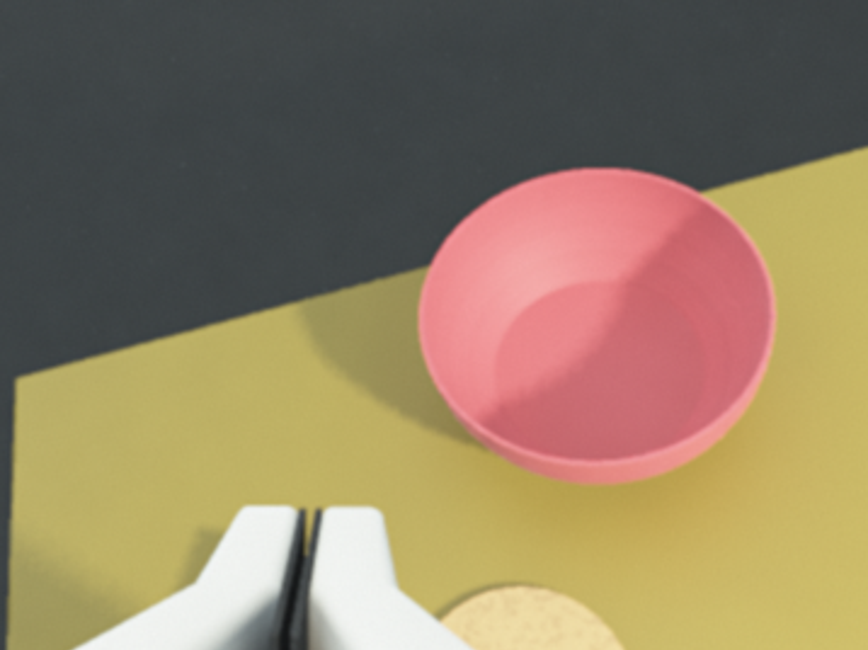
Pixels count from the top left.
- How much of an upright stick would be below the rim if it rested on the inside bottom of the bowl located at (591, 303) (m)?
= 0.053
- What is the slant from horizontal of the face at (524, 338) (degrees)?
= 0
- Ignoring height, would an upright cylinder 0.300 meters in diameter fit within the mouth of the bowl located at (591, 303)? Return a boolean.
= False
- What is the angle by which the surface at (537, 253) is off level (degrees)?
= 53
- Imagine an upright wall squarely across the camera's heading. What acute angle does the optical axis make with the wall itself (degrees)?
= 34
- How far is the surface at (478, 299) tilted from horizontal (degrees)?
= 54
